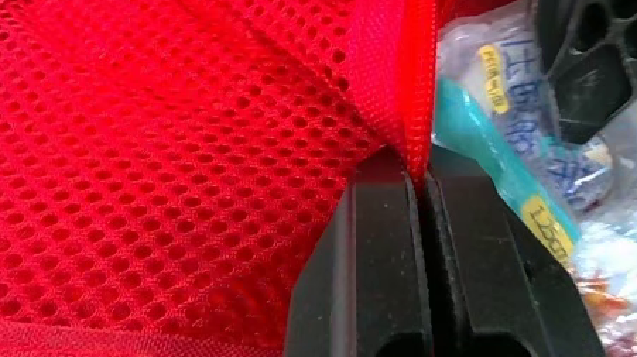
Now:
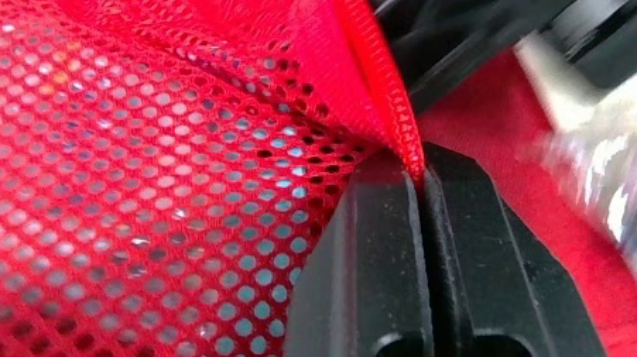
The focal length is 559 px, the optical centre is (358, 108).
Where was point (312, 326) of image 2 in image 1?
on the gripper
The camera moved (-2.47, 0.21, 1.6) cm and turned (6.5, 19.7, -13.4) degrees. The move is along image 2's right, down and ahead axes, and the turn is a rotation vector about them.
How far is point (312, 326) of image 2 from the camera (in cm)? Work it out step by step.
Match in image 1: it moves with the camera, so can't triangulate
Estimated depth ≈ 5.8 cm
